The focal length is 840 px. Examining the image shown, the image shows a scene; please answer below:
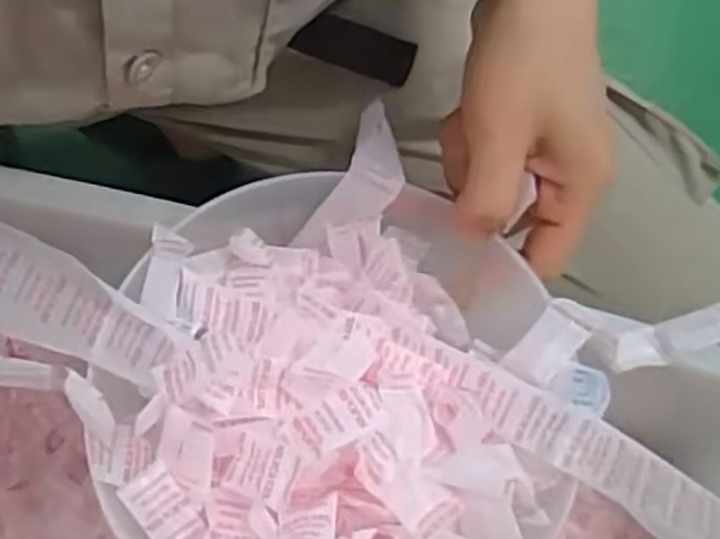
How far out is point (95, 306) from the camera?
0.311 metres

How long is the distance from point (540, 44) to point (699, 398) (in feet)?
0.853

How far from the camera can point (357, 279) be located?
1.183 ft

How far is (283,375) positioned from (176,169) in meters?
0.432

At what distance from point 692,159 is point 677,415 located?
147 mm

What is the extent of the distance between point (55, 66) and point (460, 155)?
6.69 inches

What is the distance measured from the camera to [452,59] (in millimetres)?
479

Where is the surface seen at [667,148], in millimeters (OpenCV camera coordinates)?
(173, -68, 517)

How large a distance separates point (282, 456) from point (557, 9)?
19.8 cm

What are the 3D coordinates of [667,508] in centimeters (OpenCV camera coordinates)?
(11.8, 9.5, 34.3)

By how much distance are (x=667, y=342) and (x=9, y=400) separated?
0.354 metres

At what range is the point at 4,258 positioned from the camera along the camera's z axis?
11.44 inches

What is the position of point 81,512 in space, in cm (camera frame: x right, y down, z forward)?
(-15.6, 13.6, 44.4)

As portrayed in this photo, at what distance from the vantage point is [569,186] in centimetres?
34.7

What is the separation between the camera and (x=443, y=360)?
1.089ft

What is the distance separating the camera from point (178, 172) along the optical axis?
27.97 inches

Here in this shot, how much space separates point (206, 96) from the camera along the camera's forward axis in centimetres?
36.4

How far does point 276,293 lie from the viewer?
1.155ft
